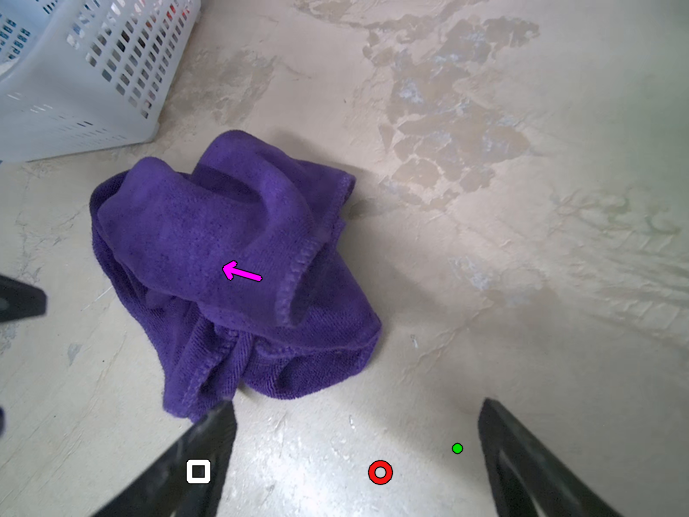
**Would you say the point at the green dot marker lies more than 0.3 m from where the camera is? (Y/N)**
N

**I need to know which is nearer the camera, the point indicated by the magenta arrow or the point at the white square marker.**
The point at the white square marker is closer to the camera.

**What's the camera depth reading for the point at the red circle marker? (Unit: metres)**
That's 0.148 m.

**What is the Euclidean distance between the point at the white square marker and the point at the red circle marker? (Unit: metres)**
That's roughly 0.103 m.

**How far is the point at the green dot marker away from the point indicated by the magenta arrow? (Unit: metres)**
Around 0.133 m.

